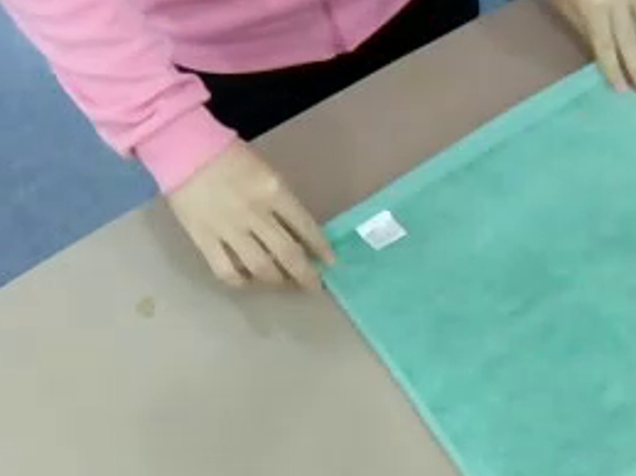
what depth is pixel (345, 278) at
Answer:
767 millimetres.
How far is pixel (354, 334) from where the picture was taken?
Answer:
741 millimetres.
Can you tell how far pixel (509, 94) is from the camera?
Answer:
836 millimetres.
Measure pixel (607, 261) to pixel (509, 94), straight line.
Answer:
196 millimetres.
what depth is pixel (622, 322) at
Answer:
709 millimetres.
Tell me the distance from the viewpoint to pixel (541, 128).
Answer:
810 millimetres.
